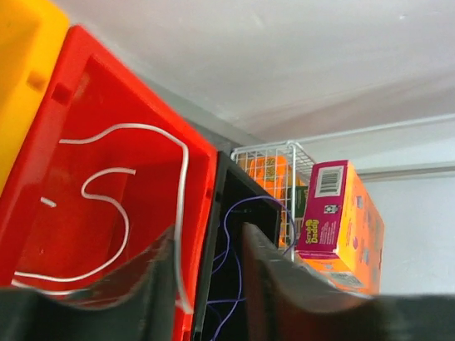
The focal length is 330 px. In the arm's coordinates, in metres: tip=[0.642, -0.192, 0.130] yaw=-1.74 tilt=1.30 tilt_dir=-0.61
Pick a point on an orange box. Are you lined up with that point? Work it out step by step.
Orange box: pixel (341, 238)
Going straight down, the gripper lands at: (68, 238)
Offset right in the picture ≈ 0.193 m
Offset up in the picture ≈ 0.002 m
Picture right, in the arm's axes = (cos(yaw), sin(yaw)) = (cos(-1.74), sin(-1.74)) = (-0.168, -0.986)
Picture up, in the arm's axes = (-sin(yaw), cos(yaw)) = (0.986, -0.168)
Move = offset right × picture right + offset up × picture up = 0.193 × (-0.168, -0.986) + 0.002 × (0.986, -0.168) = (-0.030, -0.191) m
Goal = tip + move = (0.642, -0.192) + (-0.030, -0.191) = (0.612, -0.383) m
Distance to move = √((-0.030)² + (-0.191)²) = 0.193 m
Lined up (within 0.02 m)? 0.193 ≥ 0.02, so no
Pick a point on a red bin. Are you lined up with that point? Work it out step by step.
Red bin: pixel (85, 163)
Going straight down, the gripper lands at: (68, 238)
Offset right in the picture ≈ 0.008 m
Offset up in the picture ≈ 0.051 m
Picture right, in the arm's axes = (cos(yaw), sin(yaw)) = (cos(-1.74), sin(-1.74)) = (-0.168, -0.986)
Picture up, in the arm's axes = (-sin(yaw), cos(yaw)) = (0.986, -0.168)
Move = offset right × picture right + offset up × picture up = 0.008 × (-0.168, -0.986) + 0.051 × (0.986, -0.168) = (0.049, -0.016) m
Goal = tip + move = (0.642, -0.192) + (0.049, -0.016) = (0.691, -0.208) m
Distance to move = √(0.049² + (-0.016)²) = 0.052 m
Lined up (within 0.02 m)? 0.052 ≥ 0.02, so no
